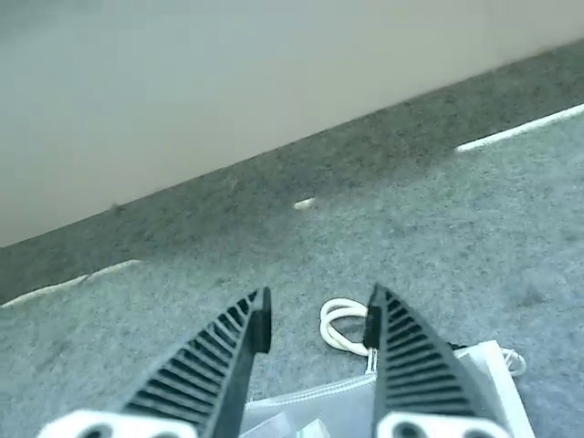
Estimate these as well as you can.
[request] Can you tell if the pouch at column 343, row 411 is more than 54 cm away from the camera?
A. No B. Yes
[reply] A
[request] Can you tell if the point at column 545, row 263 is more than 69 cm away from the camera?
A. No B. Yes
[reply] A
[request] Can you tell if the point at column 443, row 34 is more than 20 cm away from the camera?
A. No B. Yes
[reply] B
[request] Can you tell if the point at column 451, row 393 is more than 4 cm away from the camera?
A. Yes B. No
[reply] A
